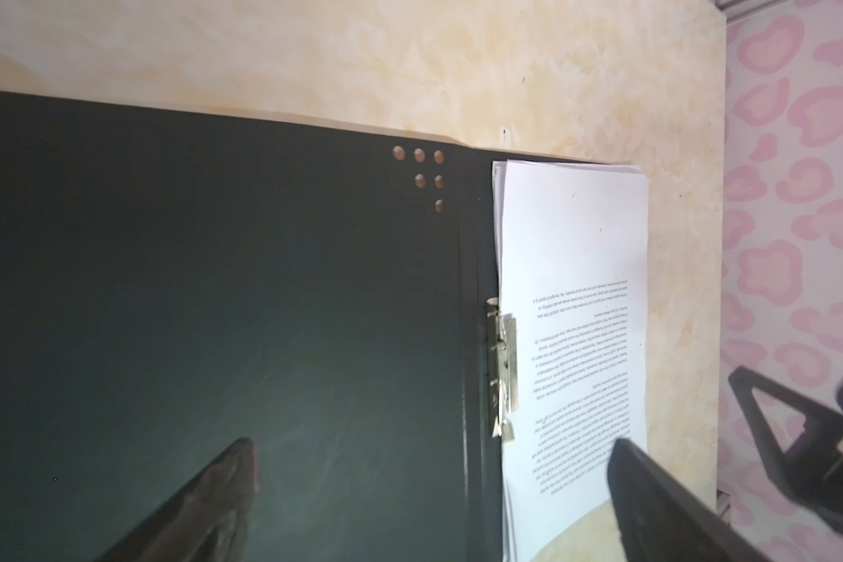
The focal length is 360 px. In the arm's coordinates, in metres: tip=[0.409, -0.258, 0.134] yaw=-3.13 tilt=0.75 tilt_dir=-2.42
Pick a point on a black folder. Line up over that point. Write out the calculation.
Black folder: at (196, 281)
Spot straight below the gripper: (295, 355)
Offset right in the image ≈ -0.045 m
Offset up in the image ≈ 0.039 m
Image right, in the arm's axes = (cos(yaw), sin(yaw)) = (cos(-3.13), sin(-3.13)) = (-1.000, -0.012)
Image up, in the arm's axes = (-sin(yaw), cos(yaw)) = (0.012, -1.000)
Move = offset right × image right + offset up × image up = -0.045 × (-1.000, -0.012) + 0.039 × (0.012, -1.000) = (0.045, -0.038) m
Target = tip + move = (0.409, -0.258) + (0.045, -0.038) = (0.454, -0.296) m
Distance to move = √(0.045² + (-0.038)²) = 0.059 m
Lined up already (within 0.02 m)? 0.059 ≥ 0.02, so no
